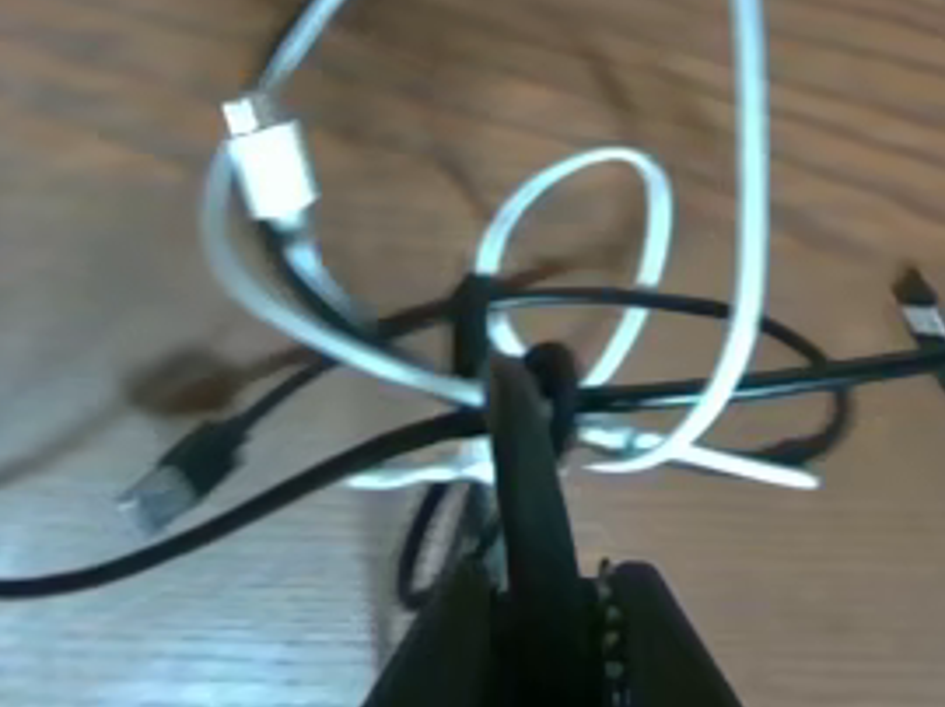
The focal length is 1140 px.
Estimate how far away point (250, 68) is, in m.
0.296
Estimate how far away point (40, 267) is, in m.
0.281
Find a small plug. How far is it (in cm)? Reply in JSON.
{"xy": [190, 467], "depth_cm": 29.4}
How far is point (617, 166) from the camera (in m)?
0.331
